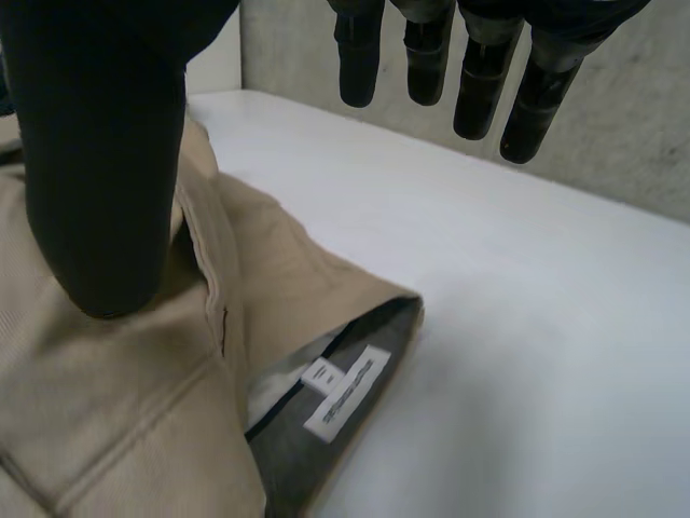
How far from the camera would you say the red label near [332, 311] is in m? Not in frame.
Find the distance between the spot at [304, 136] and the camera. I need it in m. 0.656
